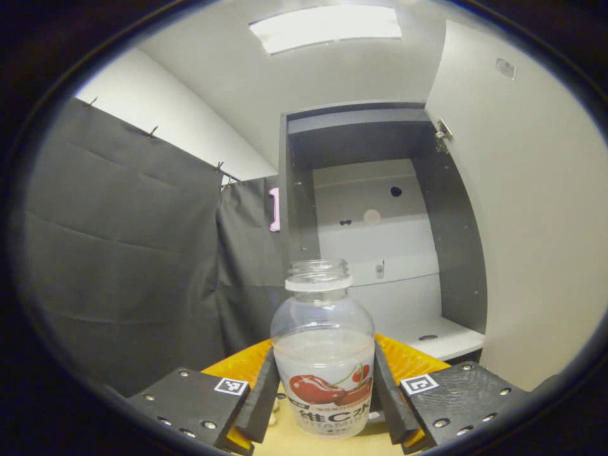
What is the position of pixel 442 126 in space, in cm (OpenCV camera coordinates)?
(32.4, -28.1, 34.2)

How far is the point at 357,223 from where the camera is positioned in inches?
25.33

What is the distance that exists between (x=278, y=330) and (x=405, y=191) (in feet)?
2.234

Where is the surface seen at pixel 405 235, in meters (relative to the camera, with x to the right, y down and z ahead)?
(0.326, 0.026, 0.597)

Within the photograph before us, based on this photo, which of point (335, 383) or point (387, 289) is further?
point (387, 289)

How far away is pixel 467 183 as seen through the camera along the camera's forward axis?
0.321 meters

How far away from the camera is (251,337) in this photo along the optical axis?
0.876m

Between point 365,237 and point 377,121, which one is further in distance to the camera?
point 365,237

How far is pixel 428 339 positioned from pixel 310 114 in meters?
0.731

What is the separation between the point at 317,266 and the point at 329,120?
1.518 feet

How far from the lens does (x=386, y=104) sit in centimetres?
39.8

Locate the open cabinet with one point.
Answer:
[379,240]

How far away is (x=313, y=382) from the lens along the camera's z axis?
0.079m

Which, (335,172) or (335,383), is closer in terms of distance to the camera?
(335,383)

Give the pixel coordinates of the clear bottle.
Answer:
(322, 354)

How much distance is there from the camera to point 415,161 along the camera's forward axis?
614mm

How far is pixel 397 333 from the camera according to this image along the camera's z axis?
1.559 feet

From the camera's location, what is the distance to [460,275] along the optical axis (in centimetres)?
39.0

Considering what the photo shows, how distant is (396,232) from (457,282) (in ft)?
0.886
